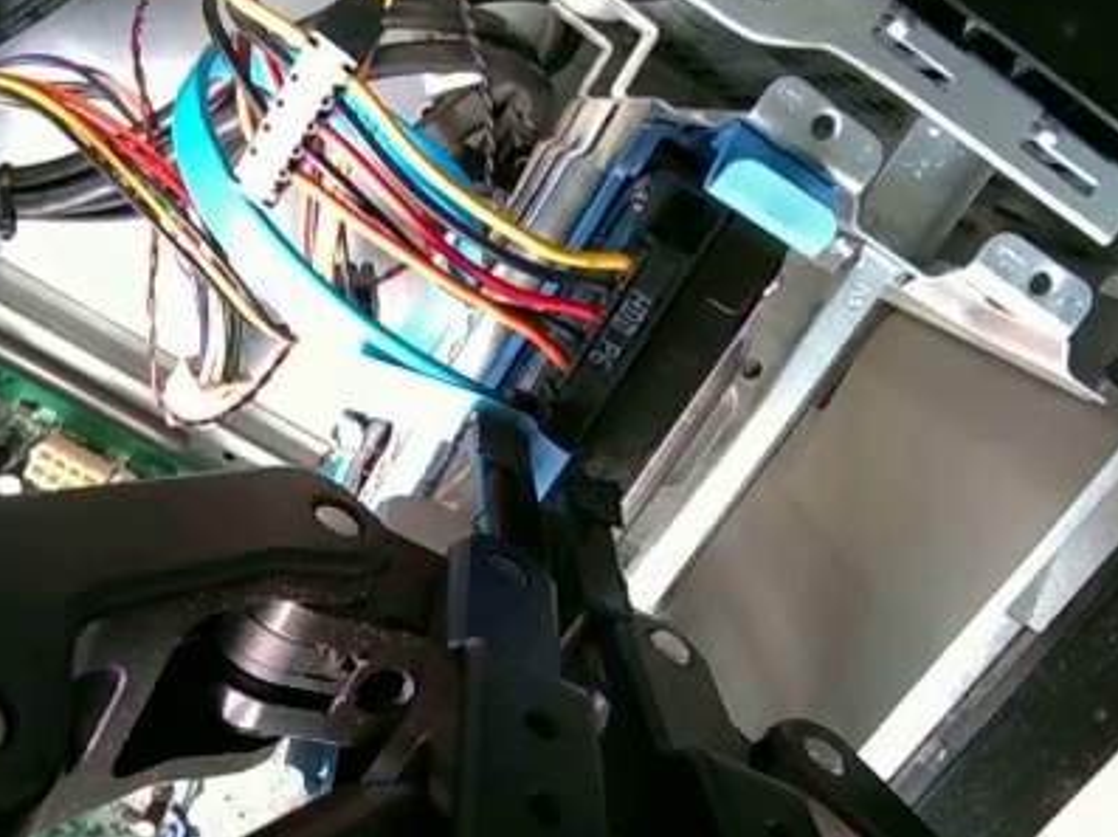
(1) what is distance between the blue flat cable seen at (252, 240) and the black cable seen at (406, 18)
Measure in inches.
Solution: Just about 3.8 in.
